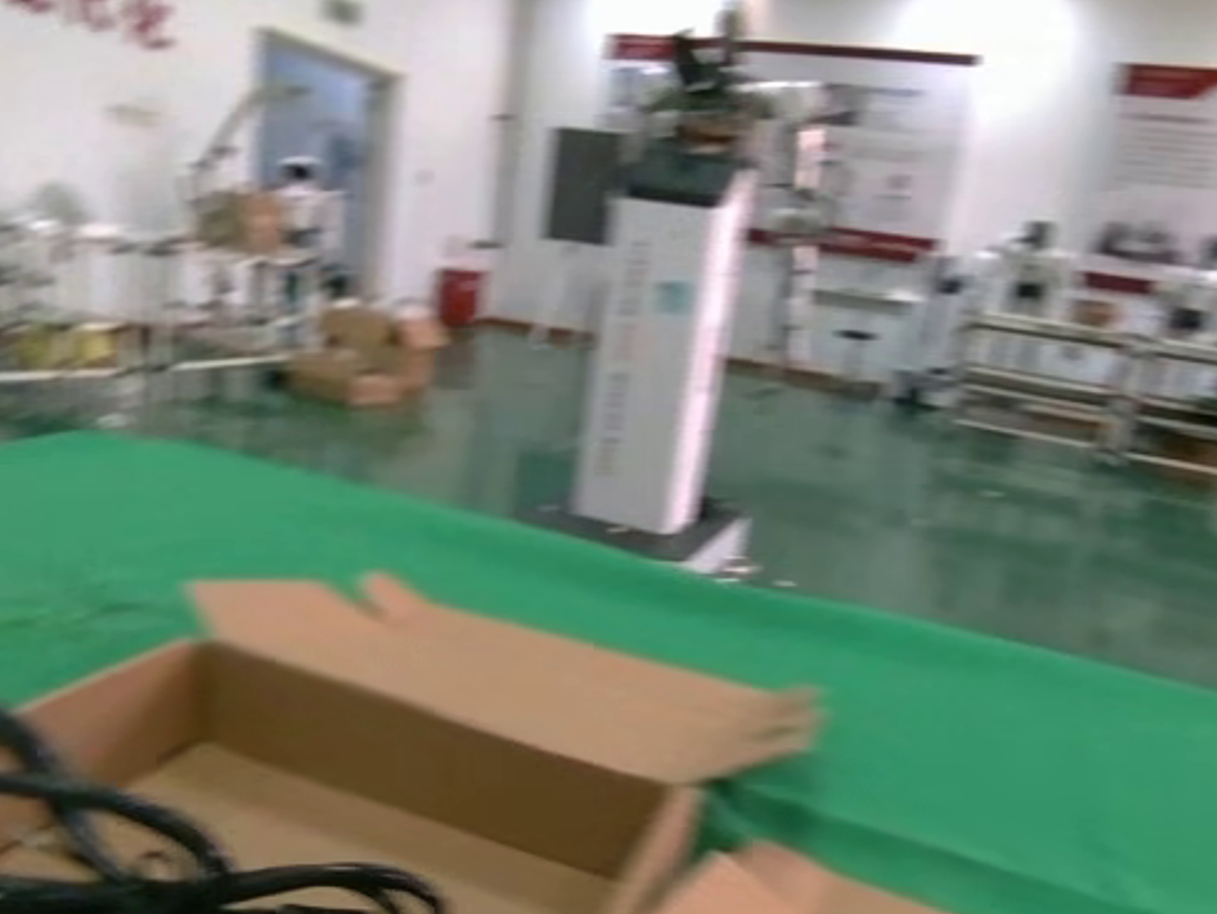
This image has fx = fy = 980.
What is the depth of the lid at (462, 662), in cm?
48.2
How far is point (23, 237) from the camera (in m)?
4.30
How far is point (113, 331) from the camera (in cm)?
444.0
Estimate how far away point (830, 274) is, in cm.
653.0
